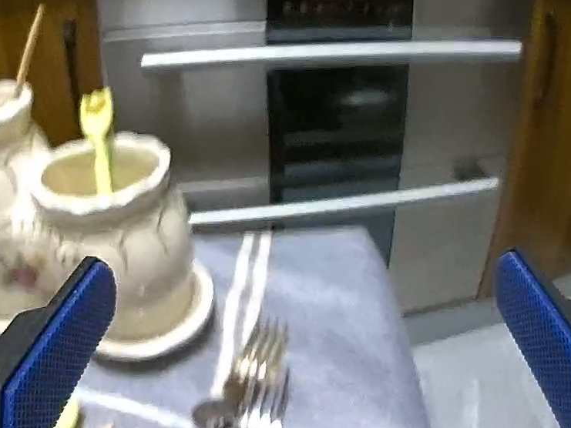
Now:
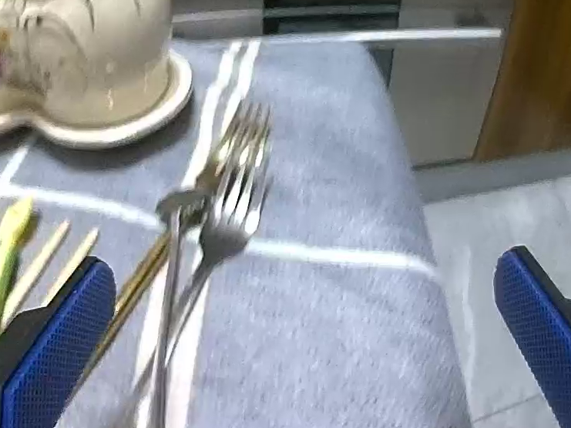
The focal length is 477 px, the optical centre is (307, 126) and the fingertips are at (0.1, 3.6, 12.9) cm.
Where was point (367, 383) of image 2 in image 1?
out of view
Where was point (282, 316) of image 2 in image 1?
out of view
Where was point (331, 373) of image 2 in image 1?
out of view
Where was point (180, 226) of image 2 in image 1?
out of view
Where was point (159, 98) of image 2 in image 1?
[185, 310]
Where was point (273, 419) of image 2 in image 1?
out of view
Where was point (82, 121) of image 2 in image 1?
[116, 333]
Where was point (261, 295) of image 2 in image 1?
out of view
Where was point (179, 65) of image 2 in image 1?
[201, 279]
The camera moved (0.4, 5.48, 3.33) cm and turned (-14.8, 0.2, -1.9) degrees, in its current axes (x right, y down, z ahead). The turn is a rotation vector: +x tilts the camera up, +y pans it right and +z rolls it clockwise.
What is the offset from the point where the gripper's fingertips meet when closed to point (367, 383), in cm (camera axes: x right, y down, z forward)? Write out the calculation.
In image 1: out of view, so can't triangulate
Estimated depth ≈ 15.5 cm
Right of the camera ≈ 2.2 cm
Down from the camera ≈ 9.4 cm
Offset = (right, down, depth) - fingertips = (2.2, 9.4, 15.5) - (0.1, 3.6, 12.9) = (2.1, 5.8, 2.6) cm
Between the fingers? no
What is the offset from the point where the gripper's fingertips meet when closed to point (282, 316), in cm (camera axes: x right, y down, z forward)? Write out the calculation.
In image 1: out of view, so can't triangulate
Estimated depth ≈ 17.8 cm
Right of the camera ≈ -1.0 cm
Down from the camera ≈ 7.6 cm
Offset = (right, down, depth) - fingertips = (-1.0, 7.6, 17.8) - (0.1, 3.6, 12.9) = (-1.1, 4.0, 4.9) cm
Between the fingers? no
